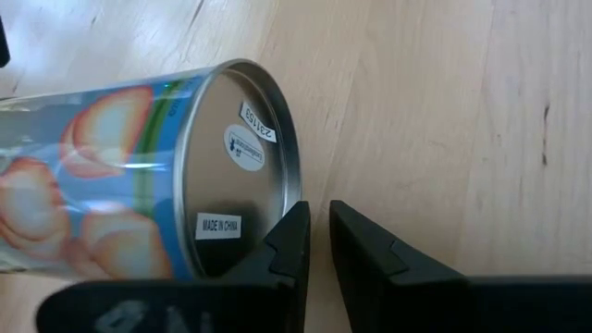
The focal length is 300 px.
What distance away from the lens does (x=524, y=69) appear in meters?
0.097

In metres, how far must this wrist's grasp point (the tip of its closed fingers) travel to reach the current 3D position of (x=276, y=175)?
0.024

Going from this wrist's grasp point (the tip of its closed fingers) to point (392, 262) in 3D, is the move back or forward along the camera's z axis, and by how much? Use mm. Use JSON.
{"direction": "back", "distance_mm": 47}

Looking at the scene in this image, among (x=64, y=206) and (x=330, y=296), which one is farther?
(x=330, y=296)

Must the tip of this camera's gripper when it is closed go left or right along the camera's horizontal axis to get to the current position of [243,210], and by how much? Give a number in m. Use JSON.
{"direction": "left", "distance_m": 0.027}

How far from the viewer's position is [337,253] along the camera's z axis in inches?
3.69

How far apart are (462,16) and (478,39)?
1.2 centimetres

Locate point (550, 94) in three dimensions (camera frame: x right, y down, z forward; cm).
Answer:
(8.0, -2.2, 9.3)

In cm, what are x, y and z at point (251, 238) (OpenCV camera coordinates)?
(-1.5, 2.3, 9.7)

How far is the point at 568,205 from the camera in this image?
84 millimetres

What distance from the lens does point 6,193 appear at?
0.077m

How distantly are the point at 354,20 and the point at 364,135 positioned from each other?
52 mm

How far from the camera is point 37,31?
0.215m

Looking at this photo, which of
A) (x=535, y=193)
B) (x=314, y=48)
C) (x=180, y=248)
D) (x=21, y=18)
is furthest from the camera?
(x=21, y=18)

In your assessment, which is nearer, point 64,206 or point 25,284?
point 64,206

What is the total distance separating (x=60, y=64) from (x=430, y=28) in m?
0.222

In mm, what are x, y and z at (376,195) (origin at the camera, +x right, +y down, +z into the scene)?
(28, 10, 103)

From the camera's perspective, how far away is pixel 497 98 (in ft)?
0.321

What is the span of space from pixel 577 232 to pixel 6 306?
0.785ft

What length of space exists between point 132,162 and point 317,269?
0.068 meters

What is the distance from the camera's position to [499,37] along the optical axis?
10.3cm

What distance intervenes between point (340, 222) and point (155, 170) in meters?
0.052

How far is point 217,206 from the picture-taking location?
0.081m

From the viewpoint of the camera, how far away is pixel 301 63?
128 mm

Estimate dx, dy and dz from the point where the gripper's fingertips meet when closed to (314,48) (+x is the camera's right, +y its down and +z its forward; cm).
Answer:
(-0.3, -6.9, 1.9)

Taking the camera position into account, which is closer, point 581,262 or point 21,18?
point 581,262

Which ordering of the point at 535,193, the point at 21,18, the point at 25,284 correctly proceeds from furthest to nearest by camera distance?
the point at 21,18, the point at 25,284, the point at 535,193
